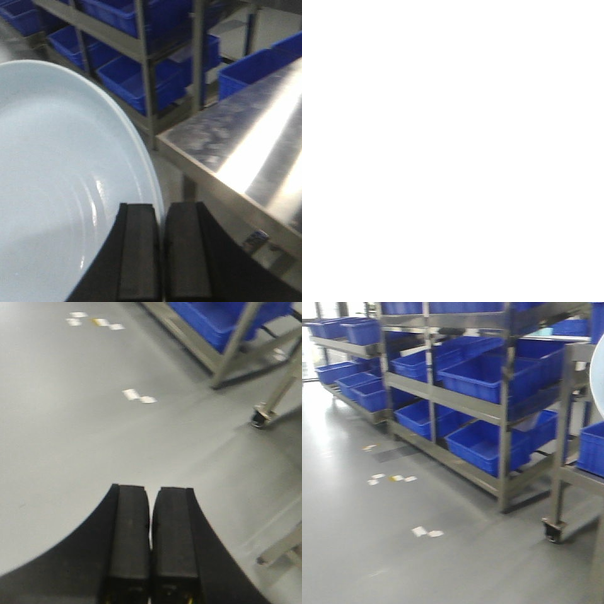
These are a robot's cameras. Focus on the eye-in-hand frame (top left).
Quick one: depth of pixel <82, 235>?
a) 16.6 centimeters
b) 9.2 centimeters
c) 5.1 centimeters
a

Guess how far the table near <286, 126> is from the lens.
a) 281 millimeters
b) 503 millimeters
b

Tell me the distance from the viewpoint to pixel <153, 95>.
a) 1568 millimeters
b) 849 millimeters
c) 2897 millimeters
a

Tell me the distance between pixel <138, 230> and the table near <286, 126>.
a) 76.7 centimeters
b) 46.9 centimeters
b

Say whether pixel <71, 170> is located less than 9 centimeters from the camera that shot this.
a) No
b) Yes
a

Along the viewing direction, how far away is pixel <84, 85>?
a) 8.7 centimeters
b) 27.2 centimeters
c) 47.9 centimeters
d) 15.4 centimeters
d

